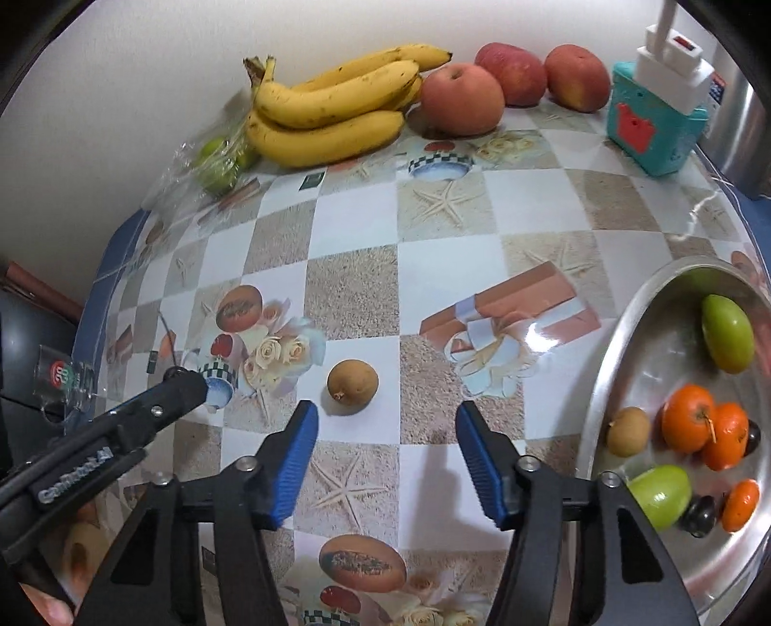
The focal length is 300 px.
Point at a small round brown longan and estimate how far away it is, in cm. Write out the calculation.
Location: (352, 383)
Opposite edges: (327, 382), (378, 382)
Span in pixels = 378 - 327 = 51 px
True span ≈ 2.6 cm
Distance = focal length × true span / span in pixels = 300 × 2.6 / 51 = 15.3 cm
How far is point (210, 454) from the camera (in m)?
0.182
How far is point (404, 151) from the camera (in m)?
0.222
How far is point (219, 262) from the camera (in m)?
0.241
